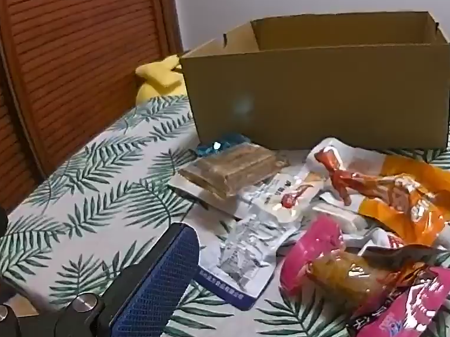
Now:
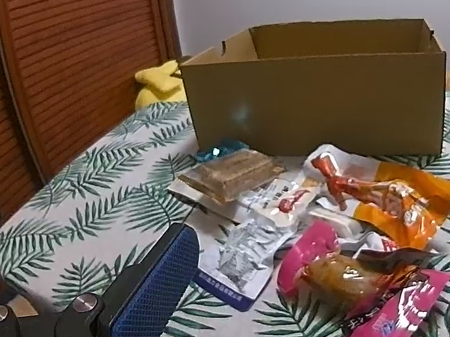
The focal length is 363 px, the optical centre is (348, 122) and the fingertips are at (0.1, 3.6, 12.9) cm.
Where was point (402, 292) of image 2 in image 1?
[410, 290]
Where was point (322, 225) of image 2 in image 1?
[326, 220]
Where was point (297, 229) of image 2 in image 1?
[300, 225]
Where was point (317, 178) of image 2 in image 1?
[320, 172]
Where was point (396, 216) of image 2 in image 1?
[402, 211]
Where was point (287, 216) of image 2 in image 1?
[290, 211]
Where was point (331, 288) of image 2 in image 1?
[336, 286]
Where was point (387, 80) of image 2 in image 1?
[392, 71]
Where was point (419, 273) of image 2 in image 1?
[427, 270]
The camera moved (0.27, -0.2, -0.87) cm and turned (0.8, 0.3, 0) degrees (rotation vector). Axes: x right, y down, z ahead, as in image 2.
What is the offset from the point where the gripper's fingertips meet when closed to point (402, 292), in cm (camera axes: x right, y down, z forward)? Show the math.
In image 1: (410, 290)
Lens distortion: too large to triangulate
Depth ≈ 20.6 cm
Right of the camera ≈ 3.3 cm
Down from the camera ≈ 10.5 cm
Offset = (right, down, depth) − fingertips = (3.3, 10.5, 20.6) − (0.1, 3.6, 12.9) = (3.2, 6.9, 7.7) cm
Between the fingers? no
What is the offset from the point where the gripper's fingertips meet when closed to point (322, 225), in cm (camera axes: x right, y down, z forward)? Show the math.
In image 1: (326, 220)
Lens distortion: small
Without the rotation = (326, 220) rotated by (-0.8, -0.3, 0) degrees = (324, 225)
Shift in x = 324 − 322 = 2 px, too small to triangulate
Depth ≈ 26.7 cm
Right of the camera ≈ -2.0 cm
Down from the camera ≈ 7.8 cm
Offset = (right, down, depth) − fingertips = (-2.0, 7.8, 26.7) − (0.1, 3.6, 12.9) = (-2.1, 4.2, 13.8) cm
Between the fingers? no
